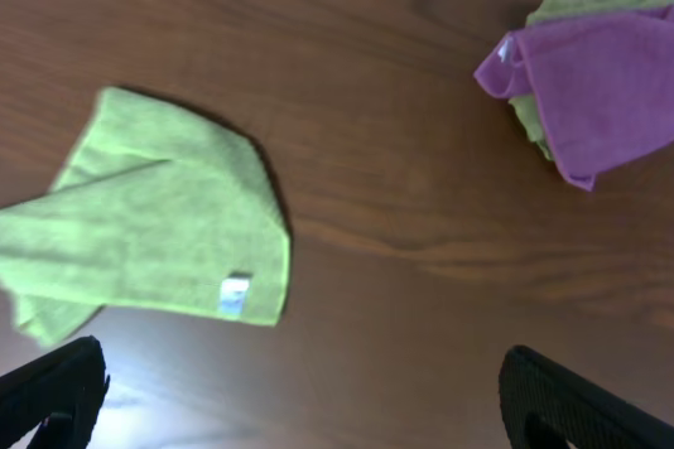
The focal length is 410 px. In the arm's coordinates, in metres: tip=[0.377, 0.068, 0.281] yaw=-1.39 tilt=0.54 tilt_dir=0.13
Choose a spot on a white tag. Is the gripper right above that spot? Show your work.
White tag: at (236, 283)
Going straight down, the gripper lands at: (291, 296)
Error right in the picture ≈ -0.051 m
Error up in the picture ≈ 0.012 m
Picture right, in the arm's axes = (cos(yaw), sin(yaw)) = (cos(-1.39), sin(-1.39)) = (0.180, -0.984)
Picture up, in the arm's axes = (-sin(yaw), cos(yaw)) = (0.984, 0.180)
Move = error right * picture right + error up * picture up = -0.051 * (0.180, -0.984) + 0.012 * (0.984, 0.180) = (0.003, 0.052) m
Target = tip + move = (0.377, 0.068) + (0.003, 0.052) = (0.380, 0.120) m
Distance to move = sqrt(0.003^2 + 0.052^2) = 0.052 m
Lined up (within 0.02 m)? 0.052 >= 0.02, so no
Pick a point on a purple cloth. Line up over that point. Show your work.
Purple cloth: at (610, 68)
Going straight down, the gripper lands at: (291, 296)
Error right in the picture ≈ 0.267 m
Error up in the picture ≈ 0.194 m
Picture right, in the arm's axes = (cos(yaw), sin(yaw)) = (cos(-1.39), sin(-1.39)) = (0.180, -0.984)
Picture up, in the arm's axes = (-sin(yaw), cos(yaw)) = (0.984, 0.180)
Move = error right * picture right + error up * picture up = 0.267 * (0.180, -0.984) + 0.194 * (0.984, 0.180) = (0.239, -0.228) m
Target = tip + move = (0.377, 0.068) + (0.239, -0.228) = (0.616, -0.160) m
Distance to move = sqrt(0.239^2 + (-0.228)^2) = 0.330 m
Lined up to begin with (within 0.02 m)? 0.330 >= 0.02, so no
